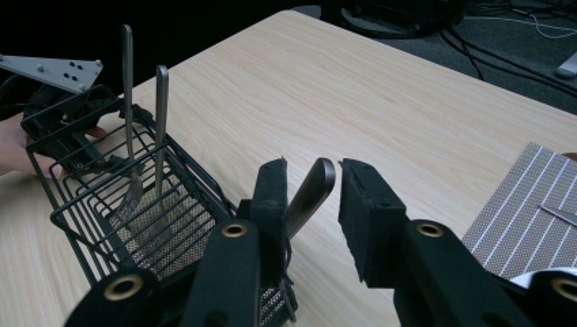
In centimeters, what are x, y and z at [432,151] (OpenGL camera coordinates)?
(16.7, 1.3, -34.1)

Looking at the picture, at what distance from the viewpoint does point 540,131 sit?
0.344m

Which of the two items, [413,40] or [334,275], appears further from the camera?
[413,40]

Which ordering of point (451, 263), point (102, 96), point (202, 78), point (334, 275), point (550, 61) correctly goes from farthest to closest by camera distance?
point (550, 61) > point (202, 78) > point (102, 96) > point (334, 275) > point (451, 263)

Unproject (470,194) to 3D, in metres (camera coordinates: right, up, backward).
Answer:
(0.187, -0.032, -0.302)

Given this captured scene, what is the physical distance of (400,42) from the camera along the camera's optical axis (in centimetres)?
156.6

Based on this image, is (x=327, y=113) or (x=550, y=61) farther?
(x=550, y=61)

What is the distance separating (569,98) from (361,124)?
1.336 meters

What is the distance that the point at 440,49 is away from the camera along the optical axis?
58.75 inches

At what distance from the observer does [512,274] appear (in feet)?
0.818

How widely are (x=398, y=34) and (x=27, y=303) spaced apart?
175.4 centimetres

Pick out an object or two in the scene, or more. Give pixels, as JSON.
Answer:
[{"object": "metal utensil", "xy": [309, 195]}]

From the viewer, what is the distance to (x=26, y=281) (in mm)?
295

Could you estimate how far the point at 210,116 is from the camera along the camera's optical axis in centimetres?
42.5

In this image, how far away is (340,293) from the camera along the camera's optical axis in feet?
0.837

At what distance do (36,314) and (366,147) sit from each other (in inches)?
14.71

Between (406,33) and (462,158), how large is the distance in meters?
1.491

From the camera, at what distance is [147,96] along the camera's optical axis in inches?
18.74
